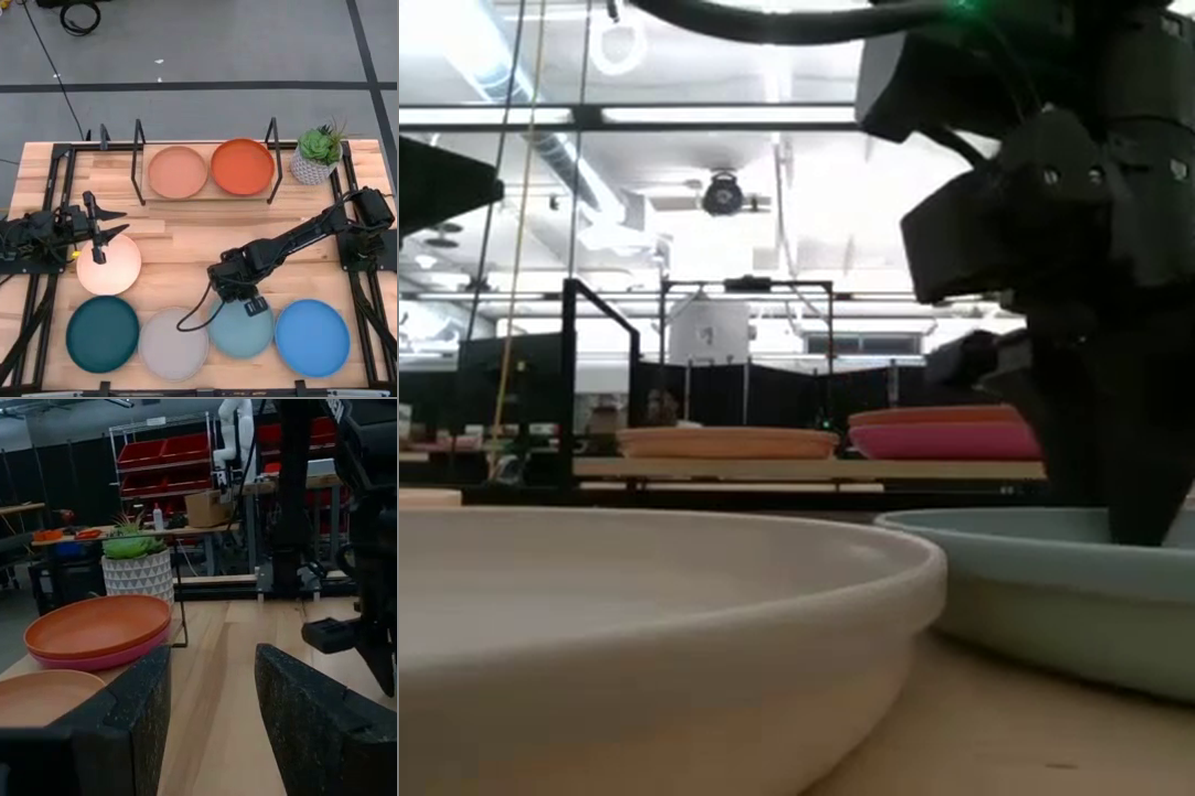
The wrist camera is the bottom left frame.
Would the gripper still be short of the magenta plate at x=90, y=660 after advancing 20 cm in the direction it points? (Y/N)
Y.
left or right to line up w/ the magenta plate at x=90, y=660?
Left.
